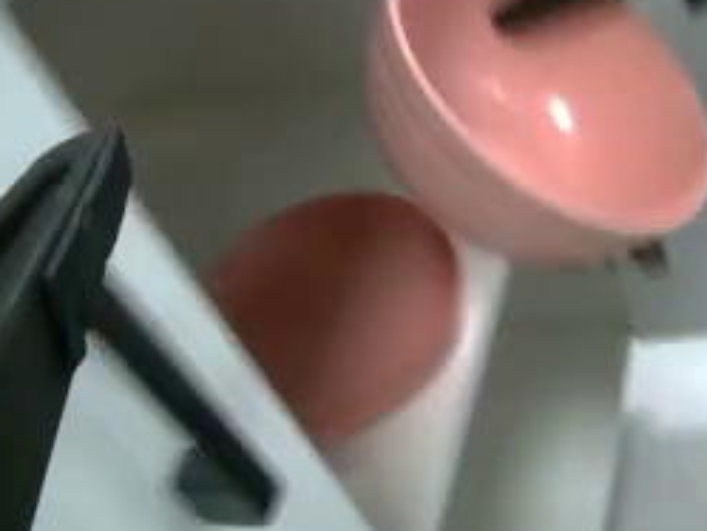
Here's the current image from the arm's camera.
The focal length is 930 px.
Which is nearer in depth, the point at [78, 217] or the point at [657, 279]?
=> the point at [78, 217]
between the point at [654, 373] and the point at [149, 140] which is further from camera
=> the point at [654, 373]
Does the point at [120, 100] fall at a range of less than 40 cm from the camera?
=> no
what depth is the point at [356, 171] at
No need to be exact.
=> about 60 cm
